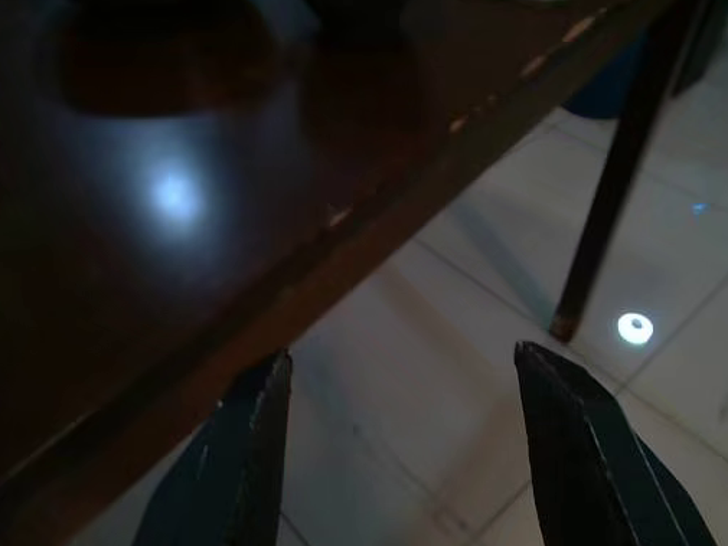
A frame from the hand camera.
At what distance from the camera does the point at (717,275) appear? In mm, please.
approximately 1063 mm

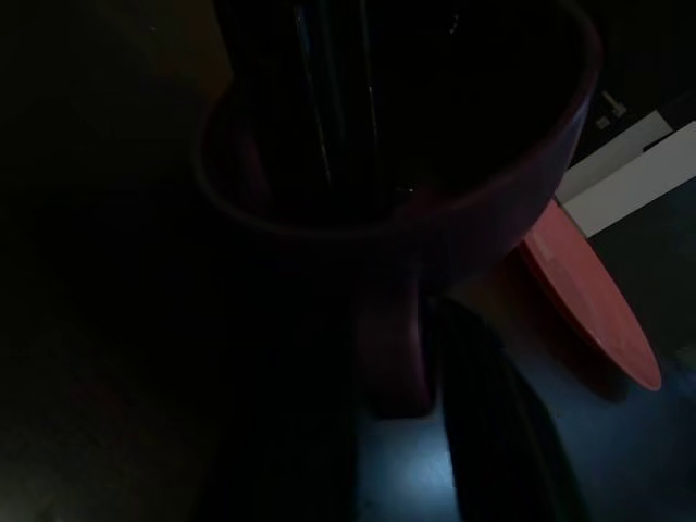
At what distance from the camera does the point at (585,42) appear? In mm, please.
approximately 104 mm

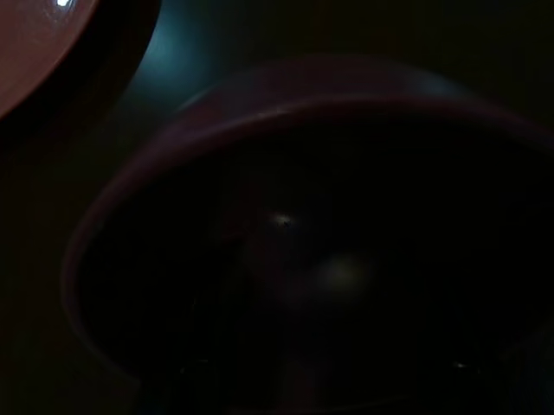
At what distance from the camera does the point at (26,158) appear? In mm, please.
approximately 151 mm

